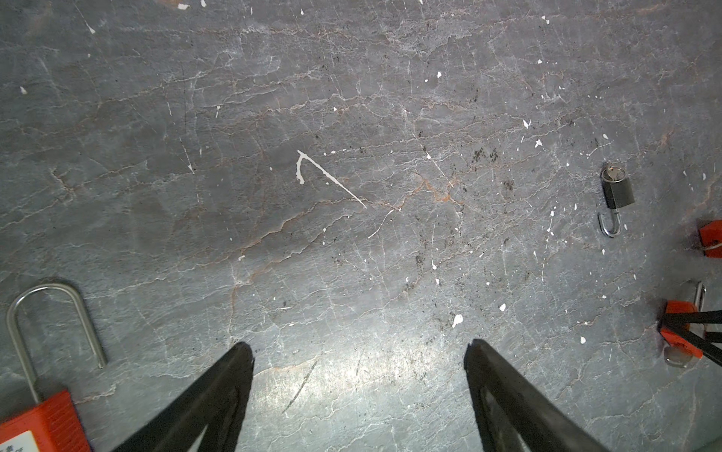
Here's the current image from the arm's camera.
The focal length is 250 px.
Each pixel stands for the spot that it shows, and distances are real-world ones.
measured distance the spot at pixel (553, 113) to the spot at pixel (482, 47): 4.3 inches
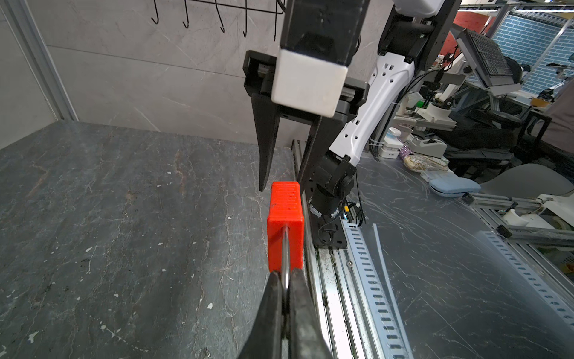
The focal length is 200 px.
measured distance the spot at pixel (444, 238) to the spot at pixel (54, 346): 27.3 inches
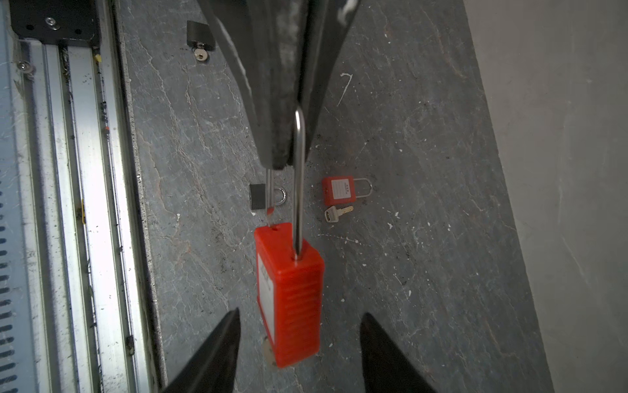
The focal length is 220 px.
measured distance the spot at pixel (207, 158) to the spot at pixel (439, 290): 17.4 inches
